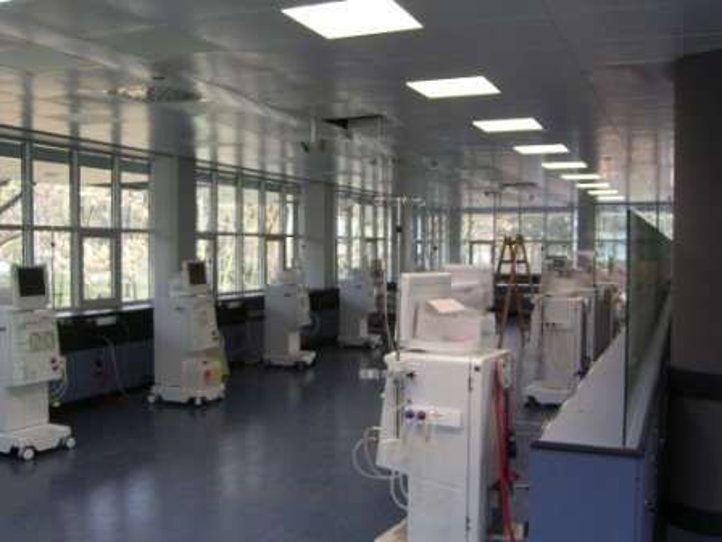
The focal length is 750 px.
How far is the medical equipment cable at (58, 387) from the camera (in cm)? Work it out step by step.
Edges: (66, 369), (51, 405)
True size: about 32.4 cm
Apparent size = sqrt((66 - 51)^2 + (405 - 369)^2) = 39 px
Depth = focal length * true size / apparent size = 750 * 32.4 / 39 = 623.1 cm
